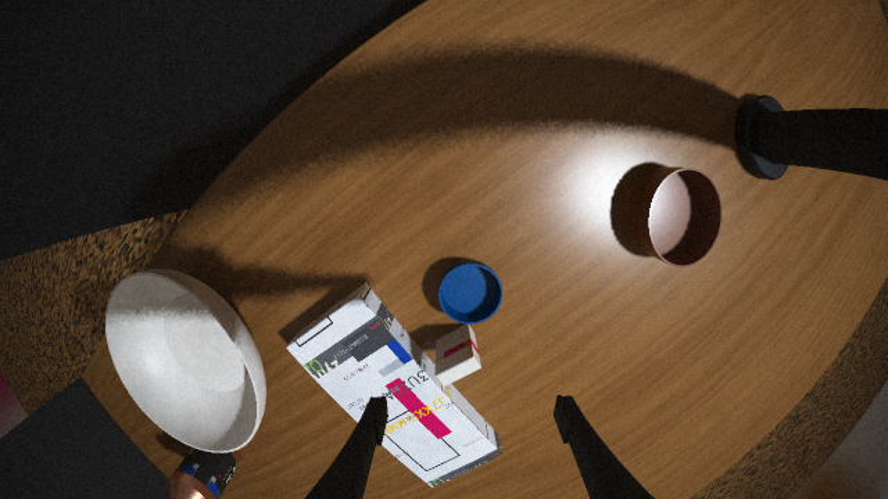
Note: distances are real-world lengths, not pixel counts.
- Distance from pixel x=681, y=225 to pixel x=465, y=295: 21 centimeters
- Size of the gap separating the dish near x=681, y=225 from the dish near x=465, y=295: 13 centimeters
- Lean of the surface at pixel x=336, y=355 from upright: 90 deg
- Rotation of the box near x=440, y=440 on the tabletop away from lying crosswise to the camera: 54 deg
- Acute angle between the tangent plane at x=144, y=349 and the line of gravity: 41 deg
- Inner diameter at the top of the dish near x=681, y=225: 8 centimeters
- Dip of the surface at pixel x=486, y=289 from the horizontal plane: 0 deg
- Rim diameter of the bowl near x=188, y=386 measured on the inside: 19 centimeters
